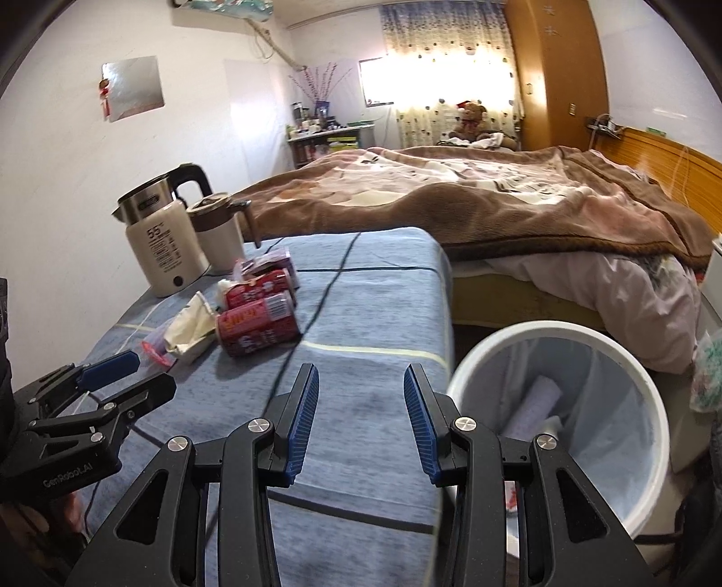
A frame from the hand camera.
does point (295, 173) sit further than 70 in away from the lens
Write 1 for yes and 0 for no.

0

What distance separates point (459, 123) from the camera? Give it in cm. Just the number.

202.6

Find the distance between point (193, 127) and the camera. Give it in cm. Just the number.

123.9

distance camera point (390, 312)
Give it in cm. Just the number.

30.7

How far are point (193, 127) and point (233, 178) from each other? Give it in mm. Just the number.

513

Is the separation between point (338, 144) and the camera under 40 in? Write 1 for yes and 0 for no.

0

